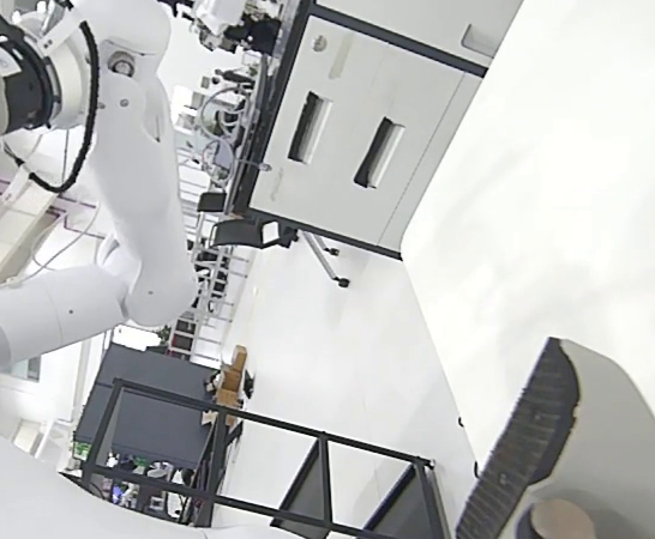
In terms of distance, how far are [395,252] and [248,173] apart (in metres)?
0.33

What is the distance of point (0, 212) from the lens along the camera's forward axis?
21.135ft

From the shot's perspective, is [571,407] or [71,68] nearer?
[571,407]

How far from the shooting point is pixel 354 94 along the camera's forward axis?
39.72 inches

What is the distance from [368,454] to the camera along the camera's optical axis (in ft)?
8.10

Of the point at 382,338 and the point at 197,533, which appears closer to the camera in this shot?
the point at 197,533

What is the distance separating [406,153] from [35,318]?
705mm

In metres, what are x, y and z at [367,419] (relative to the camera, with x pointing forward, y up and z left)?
(2.721, -0.723, -0.171)

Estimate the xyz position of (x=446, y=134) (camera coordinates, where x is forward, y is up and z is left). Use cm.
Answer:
(104.2, 22.3, -19.2)

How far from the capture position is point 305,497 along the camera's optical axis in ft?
5.59

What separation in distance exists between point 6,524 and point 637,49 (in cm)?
60.6

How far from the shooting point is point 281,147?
3.503 feet

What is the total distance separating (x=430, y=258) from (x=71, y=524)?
51.2 centimetres

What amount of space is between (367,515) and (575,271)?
80.54 inches

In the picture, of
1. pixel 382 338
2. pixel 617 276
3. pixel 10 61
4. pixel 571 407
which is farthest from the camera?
pixel 382 338

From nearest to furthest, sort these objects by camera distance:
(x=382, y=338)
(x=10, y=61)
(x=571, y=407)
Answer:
(x=571, y=407), (x=10, y=61), (x=382, y=338)

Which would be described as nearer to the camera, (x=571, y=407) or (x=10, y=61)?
(x=571, y=407)

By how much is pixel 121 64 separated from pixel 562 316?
1.274ft

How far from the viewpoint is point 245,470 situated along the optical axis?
4369mm

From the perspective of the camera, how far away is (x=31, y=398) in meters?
5.20

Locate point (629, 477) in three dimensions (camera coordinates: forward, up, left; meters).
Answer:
(0.080, -0.029, -0.042)

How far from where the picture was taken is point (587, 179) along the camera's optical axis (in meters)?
0.50

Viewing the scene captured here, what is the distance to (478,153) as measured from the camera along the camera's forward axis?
0.71 metres
